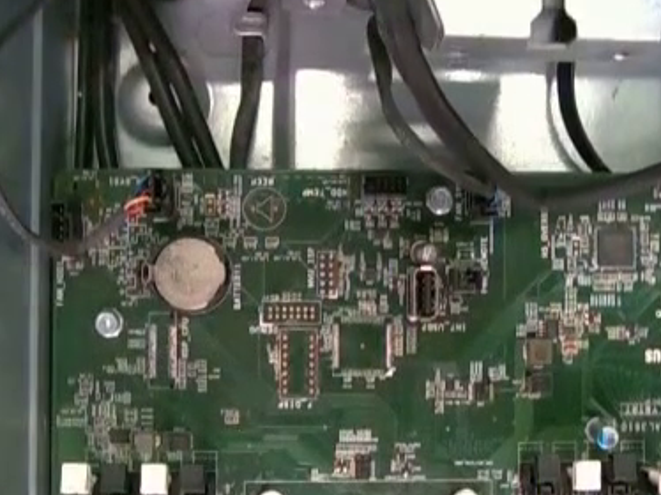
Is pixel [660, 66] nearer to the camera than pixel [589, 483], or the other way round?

pixel [589, 483]

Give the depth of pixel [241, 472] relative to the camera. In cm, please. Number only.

19.8

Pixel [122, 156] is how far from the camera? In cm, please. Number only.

22.2

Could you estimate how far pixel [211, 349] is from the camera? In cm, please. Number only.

20.1

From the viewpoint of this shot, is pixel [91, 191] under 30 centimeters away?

Yes.

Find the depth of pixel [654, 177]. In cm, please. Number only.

19.4

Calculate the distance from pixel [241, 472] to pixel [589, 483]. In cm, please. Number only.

9.6

